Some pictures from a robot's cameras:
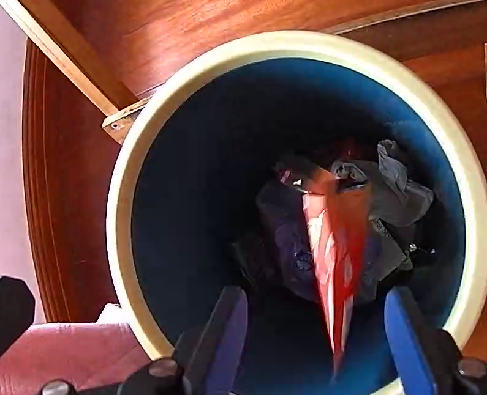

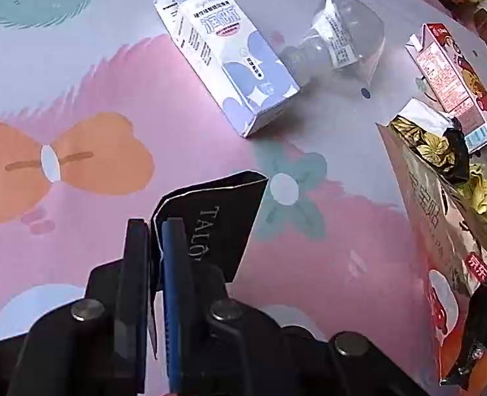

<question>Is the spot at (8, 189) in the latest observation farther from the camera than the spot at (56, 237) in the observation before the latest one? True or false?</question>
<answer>false</answer>
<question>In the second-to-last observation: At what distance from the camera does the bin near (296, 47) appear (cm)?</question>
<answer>19.6</answer>
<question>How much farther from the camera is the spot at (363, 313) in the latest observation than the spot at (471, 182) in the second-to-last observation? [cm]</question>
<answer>9.3</answer>
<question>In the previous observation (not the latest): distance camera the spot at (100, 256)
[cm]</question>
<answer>62.0</answer>
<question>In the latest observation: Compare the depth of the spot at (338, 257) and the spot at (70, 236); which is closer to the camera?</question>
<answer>spot at (70, 236)</answer>
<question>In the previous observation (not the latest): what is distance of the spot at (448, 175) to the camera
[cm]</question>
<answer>18.5</answer>
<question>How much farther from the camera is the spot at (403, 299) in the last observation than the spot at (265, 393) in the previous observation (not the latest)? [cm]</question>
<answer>4.1</answer>
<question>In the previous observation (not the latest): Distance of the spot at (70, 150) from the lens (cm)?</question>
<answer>65.5</answer>
